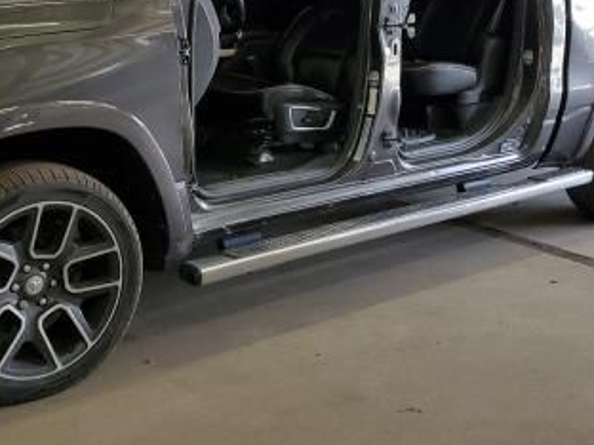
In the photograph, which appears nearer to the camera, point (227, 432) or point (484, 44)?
point (227, 432)

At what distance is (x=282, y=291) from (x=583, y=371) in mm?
1189

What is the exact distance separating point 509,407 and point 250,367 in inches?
32.5

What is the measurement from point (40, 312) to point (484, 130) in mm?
2273

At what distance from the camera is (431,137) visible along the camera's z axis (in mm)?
4117

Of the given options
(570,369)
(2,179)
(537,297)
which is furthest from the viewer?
(537,297)

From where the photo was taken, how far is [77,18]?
271 cm

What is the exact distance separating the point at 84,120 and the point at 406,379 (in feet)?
4.36

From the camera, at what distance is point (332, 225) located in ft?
11.8

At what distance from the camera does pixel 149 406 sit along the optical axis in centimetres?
286

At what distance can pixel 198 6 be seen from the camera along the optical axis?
304 centimetres

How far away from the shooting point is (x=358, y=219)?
3675mm

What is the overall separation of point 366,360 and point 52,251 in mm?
1138

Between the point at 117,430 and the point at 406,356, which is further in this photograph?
the point at 406,356

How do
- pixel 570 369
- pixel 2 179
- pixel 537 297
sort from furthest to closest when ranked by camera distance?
pixel 537 297 > pixel 570 369 > pixel 2 179

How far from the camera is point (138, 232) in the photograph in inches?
119

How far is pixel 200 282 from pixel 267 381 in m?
0.38

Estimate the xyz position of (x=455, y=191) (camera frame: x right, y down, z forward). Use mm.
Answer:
(702, -144, 4214)

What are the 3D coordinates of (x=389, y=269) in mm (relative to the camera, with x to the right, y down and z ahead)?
(399, 199, 4150)

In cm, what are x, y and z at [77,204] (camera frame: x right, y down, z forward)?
(-66, -5, 274)

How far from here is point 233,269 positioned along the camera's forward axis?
3.10 meters

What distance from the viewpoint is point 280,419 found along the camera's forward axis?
9.24 feet
